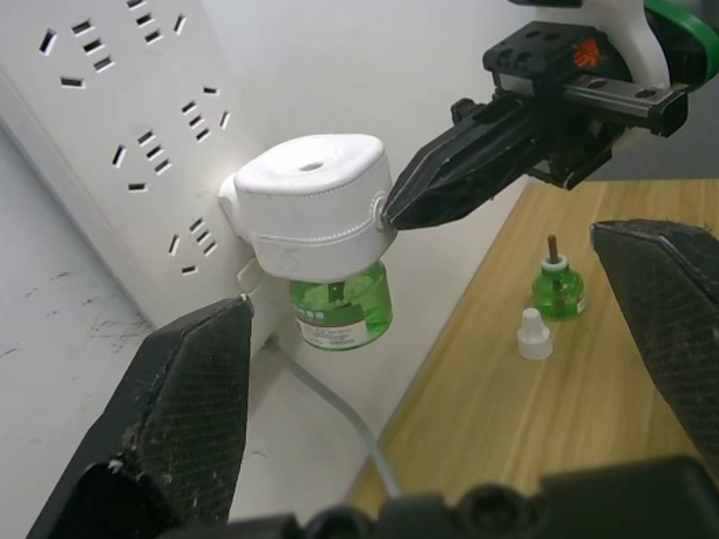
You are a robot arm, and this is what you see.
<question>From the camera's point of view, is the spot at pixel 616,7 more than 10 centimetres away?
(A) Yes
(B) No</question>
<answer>A</answer>
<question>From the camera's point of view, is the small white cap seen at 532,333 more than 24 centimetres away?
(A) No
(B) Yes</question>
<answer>B</answer>
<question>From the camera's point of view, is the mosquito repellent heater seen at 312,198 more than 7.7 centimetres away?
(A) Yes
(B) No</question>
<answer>A</answer>
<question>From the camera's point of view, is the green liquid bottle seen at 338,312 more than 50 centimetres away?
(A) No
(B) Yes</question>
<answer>A</answer>
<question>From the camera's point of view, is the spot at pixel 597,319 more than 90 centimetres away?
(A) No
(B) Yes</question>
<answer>A</answer>
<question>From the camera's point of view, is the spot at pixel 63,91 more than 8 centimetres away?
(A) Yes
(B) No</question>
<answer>A</answer>
